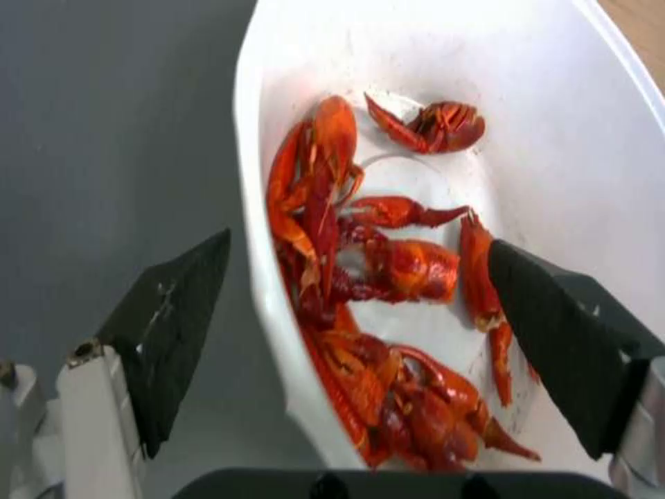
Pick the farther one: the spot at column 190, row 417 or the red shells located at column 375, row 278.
The red shells located at column 375, row 278.
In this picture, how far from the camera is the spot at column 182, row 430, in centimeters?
15.6 cm.
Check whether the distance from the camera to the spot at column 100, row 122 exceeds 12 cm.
Yes.
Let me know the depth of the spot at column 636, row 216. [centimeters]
18.1 cm.
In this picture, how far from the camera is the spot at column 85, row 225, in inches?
6.5 in.
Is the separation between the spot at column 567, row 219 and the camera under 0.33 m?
Yes.
